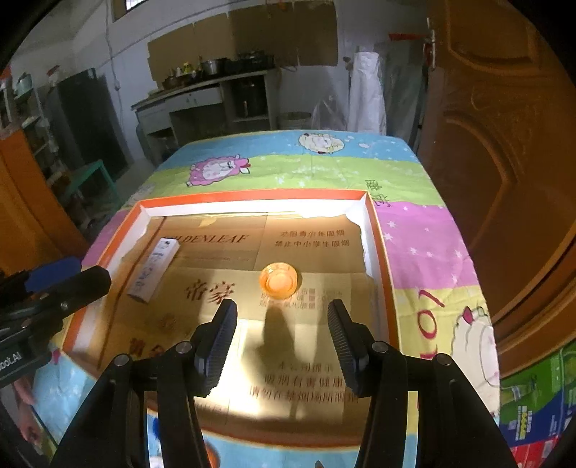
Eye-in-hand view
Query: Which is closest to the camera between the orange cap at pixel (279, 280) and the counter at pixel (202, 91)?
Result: Closer: the orange cap
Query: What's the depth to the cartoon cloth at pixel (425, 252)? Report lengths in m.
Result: About 0.203 metres.
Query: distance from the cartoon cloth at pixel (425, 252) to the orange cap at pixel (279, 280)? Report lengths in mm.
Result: They're about 157 millimetres apart.
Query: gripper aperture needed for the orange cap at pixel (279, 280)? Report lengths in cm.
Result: roughly 3.3 centimetres
